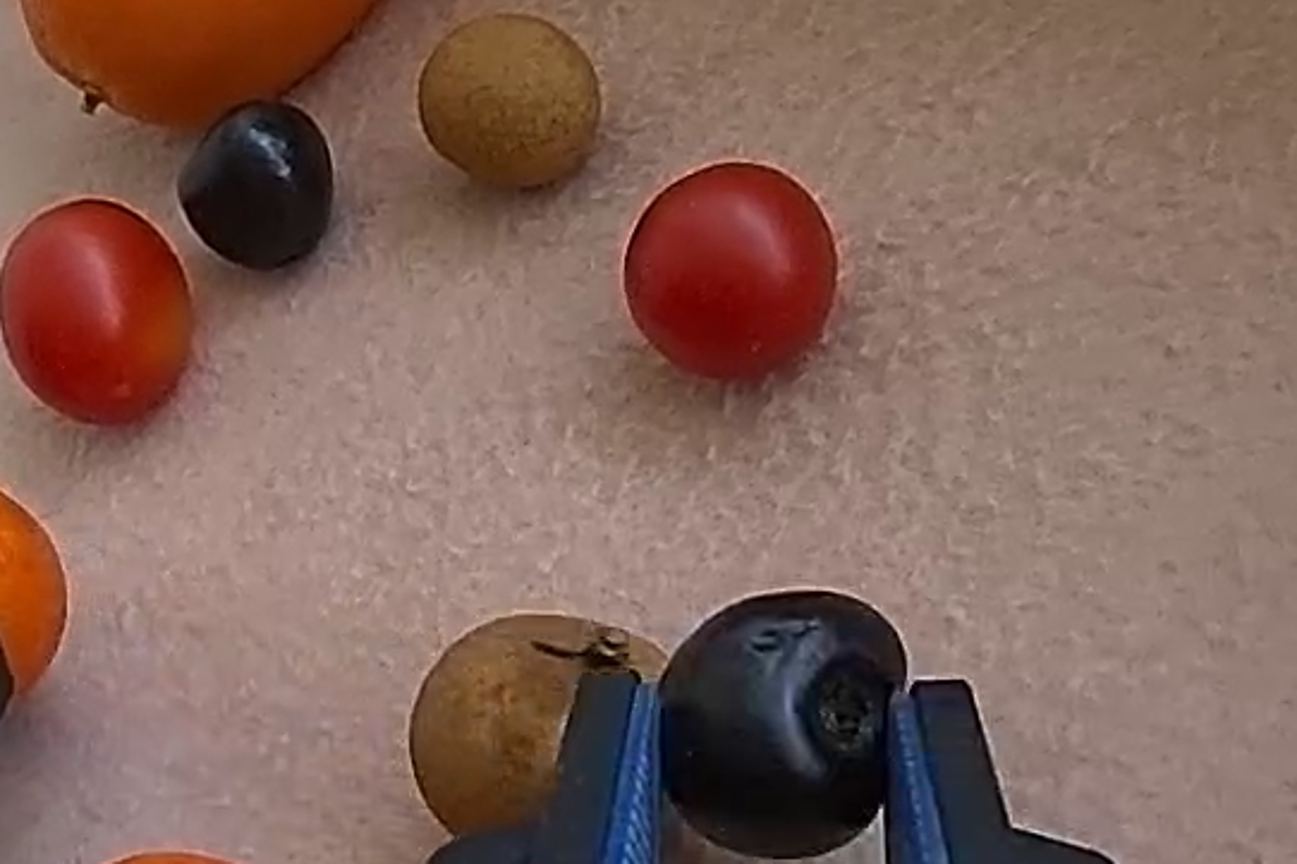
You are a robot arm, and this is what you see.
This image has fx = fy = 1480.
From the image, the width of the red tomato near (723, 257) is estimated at 2.5cm.
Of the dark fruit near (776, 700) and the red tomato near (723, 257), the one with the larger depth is the red tomato.
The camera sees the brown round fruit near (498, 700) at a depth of 13.9cm.
